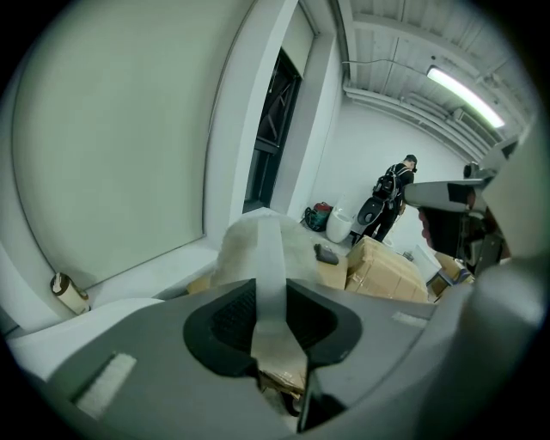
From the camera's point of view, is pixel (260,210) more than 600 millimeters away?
Yes
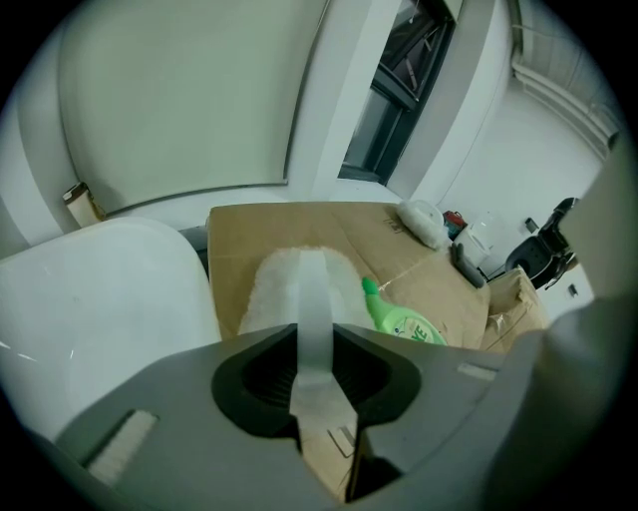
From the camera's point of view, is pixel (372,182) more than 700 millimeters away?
Yes
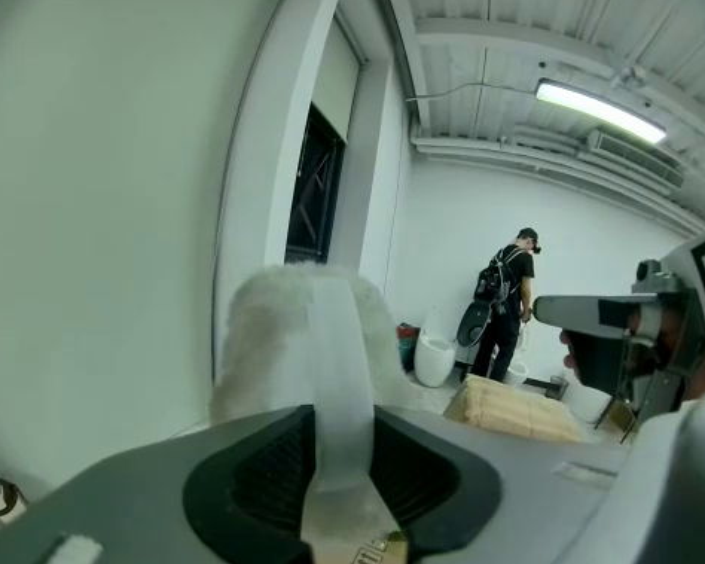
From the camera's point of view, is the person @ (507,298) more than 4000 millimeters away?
No
